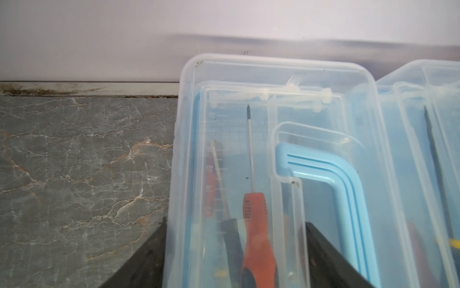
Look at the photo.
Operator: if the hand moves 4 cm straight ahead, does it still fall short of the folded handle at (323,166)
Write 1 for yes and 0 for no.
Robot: 0
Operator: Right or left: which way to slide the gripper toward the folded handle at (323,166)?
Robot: Right.
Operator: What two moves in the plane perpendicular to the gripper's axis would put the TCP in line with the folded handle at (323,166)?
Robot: Right 5.9 cm / up 2.9 cm.
